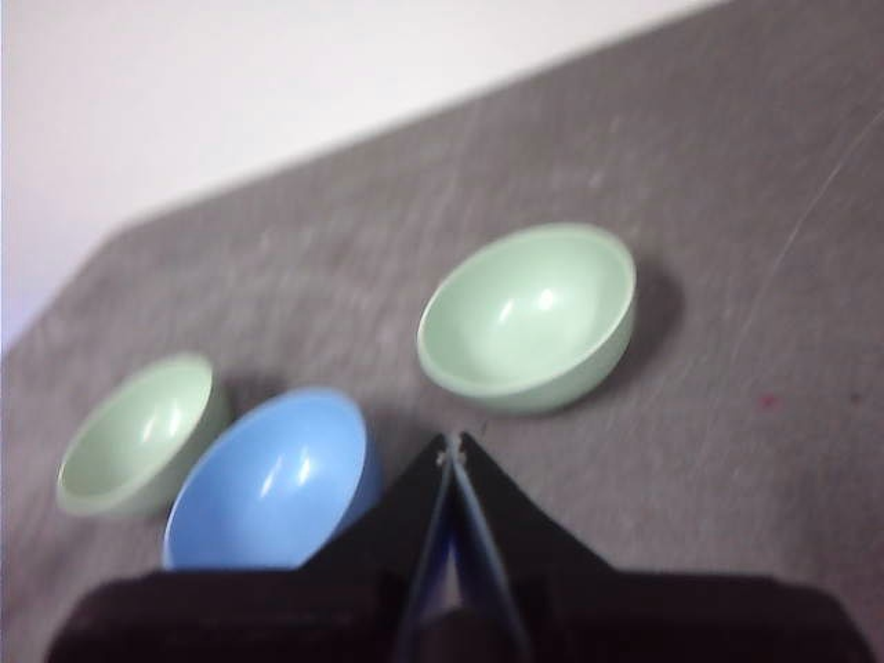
how wide the pale green bowl at pixel (526, 325) is?
Answer:
Best guess: 5.0 in.
Based on this photo, what's the distance between the pale green bowl at pixel (526, 325) and the blue bowl at pixel (290, 475)?
Answer:
7.5 in or so.
Quick one: depth of the blue bowl at pixel (290, 475)?
Answer:
16.8 in from the camera.
